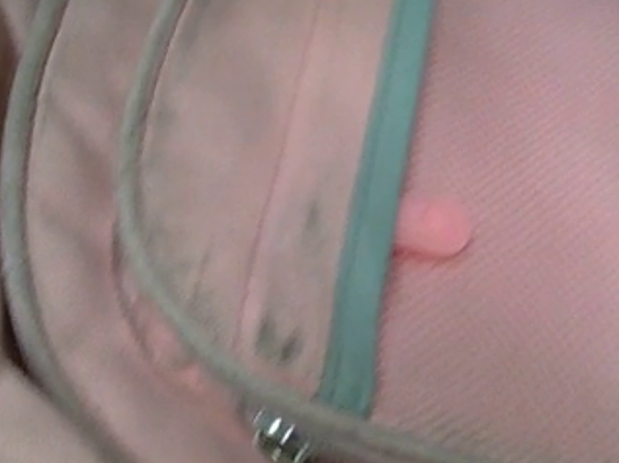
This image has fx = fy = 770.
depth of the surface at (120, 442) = 13.0 cm
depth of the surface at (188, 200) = 14.8 cm
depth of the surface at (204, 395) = 13.8 cm
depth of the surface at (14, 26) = 16.6 cm
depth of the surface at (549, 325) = 15.8 cm
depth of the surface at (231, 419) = 13.7 cm
